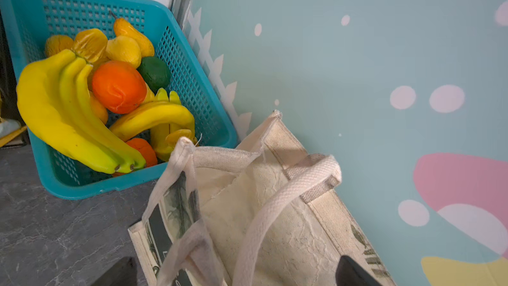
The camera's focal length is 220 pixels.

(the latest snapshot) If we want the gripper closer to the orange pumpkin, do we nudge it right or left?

Left

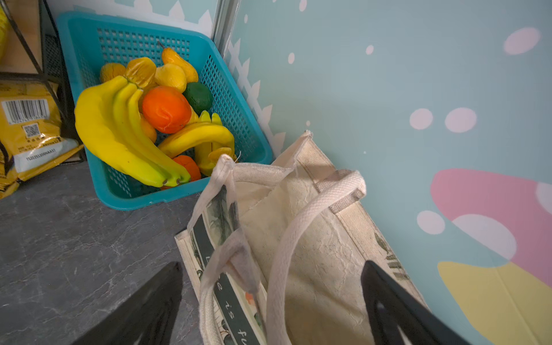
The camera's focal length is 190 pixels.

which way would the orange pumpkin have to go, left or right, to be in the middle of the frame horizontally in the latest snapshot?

Right

